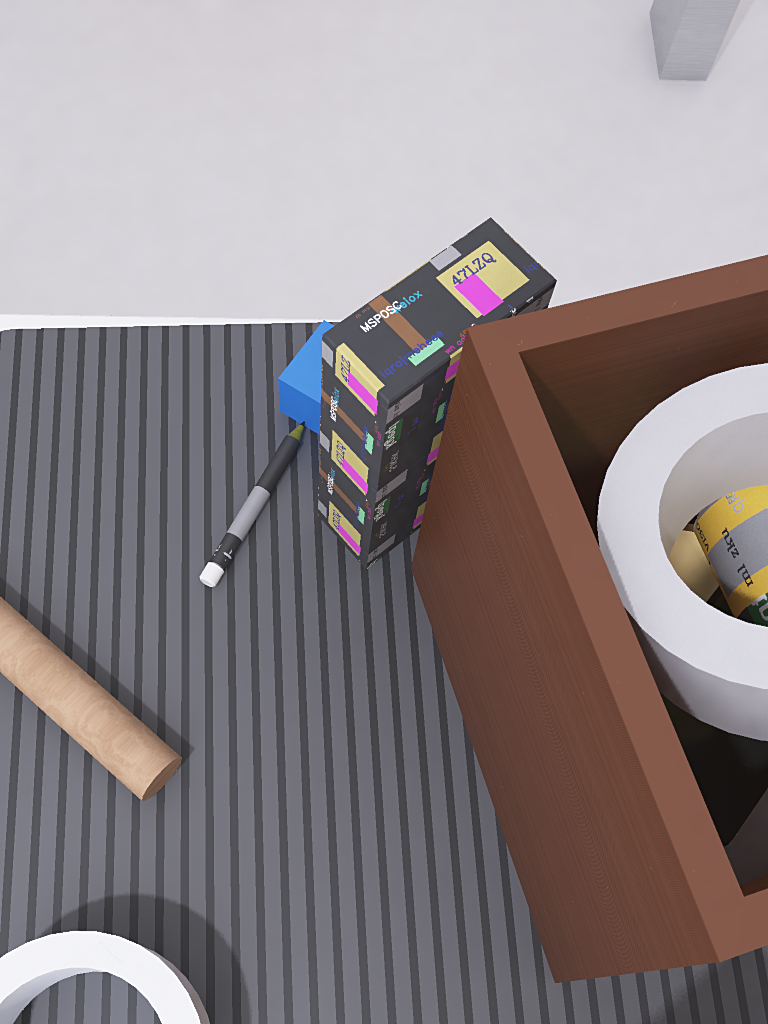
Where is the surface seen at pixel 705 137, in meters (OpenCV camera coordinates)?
(0.477, -0.555, 1.733)

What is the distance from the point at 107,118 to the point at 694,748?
1479 mm

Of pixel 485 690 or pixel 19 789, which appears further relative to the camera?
pixel 19 789

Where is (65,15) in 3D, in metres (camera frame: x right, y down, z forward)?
(-0.477, -0.743, 1.751)

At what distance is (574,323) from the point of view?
1.245 ft

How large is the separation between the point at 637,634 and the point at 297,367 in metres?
0.270

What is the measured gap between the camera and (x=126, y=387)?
0.608 m

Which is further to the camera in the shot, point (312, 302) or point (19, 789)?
point (312, 302)

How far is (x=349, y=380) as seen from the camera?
1.431ft

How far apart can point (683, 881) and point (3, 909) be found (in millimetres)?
318

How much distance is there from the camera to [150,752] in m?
0.510

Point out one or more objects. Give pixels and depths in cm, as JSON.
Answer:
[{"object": "box", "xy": [408, 383], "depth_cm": 42.2}]

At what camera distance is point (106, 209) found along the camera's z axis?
1.617 meters

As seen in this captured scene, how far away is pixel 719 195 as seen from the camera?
1.692 m

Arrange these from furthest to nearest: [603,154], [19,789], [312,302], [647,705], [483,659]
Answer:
[603,154] > [312,302] > [19,789] > [483,659] > [647,705]

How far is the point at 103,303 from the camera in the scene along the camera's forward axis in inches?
61.31

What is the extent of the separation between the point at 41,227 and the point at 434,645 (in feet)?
4.046

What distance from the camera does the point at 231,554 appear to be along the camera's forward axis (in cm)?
56.8
